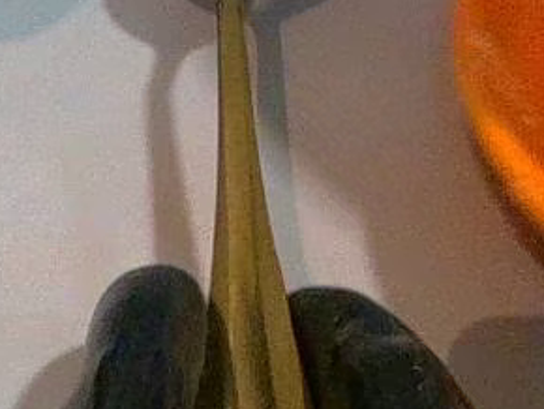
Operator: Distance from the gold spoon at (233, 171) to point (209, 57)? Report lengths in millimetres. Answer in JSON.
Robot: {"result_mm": 43}
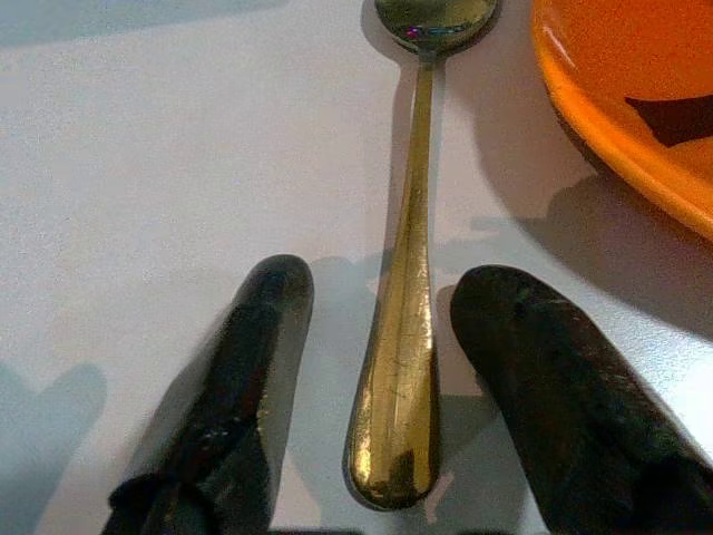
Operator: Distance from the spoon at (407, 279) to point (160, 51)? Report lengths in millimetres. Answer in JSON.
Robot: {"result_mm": 126}
